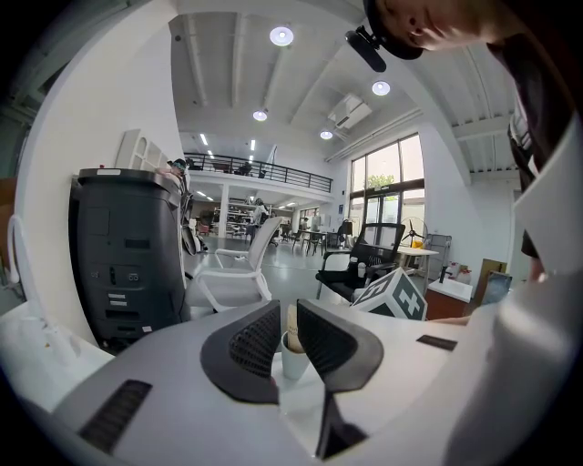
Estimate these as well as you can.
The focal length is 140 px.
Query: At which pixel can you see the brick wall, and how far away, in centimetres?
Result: I can't see the brick wall here.
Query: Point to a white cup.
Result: <293, 359>
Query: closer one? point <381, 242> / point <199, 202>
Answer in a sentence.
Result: Point <381, 242> is nearer the lens.
